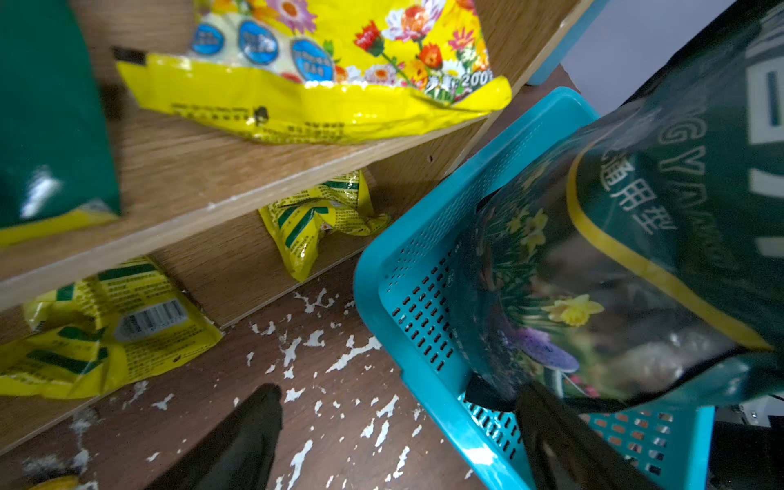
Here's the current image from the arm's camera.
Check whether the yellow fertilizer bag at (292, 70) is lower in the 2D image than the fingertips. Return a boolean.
false

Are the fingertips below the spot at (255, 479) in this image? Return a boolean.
false

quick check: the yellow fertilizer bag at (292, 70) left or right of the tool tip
left

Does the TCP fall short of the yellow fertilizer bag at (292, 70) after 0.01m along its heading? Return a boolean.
true

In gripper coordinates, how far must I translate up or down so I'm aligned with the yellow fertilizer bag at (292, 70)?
up 0.093m

